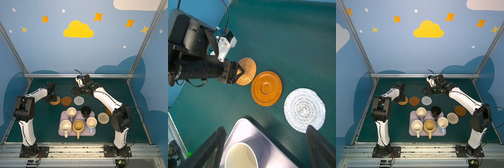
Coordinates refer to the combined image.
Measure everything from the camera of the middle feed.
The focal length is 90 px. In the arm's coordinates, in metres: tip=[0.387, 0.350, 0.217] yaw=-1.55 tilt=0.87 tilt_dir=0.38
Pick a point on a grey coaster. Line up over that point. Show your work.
Grey coaster: at (303, 109)
Going straight down, the gripper lands at: (289, 118)
Gap right in the image ≈ 0.042 m
Gap up in the image ≈ 0.024 m
Image right, in the arm's axes = (cos(yaw), sin(yaw)) = (cos(-1.55), sin(-1.55)) = (0.021, -1.000)
Image up, in the arm's axes = (-sin(yaw), cos(yaw)) = (1.000, 0.021)
Move = gap right · image right + gap up · image up = 0.042 · (0.021, -1.000) + 0.024 · (1.000, 0.021) = (0.025, -0.041) m
Target = tip + move = (0.387, 0.350) + (0.025, -0.041) = (0.412, 0.309) m
Distance to move = √(0.025² + (-0.041)²) = 0.048 m
Lined up to begin with (within 0.02 m)? 0.048 ≥ 0.02, so no
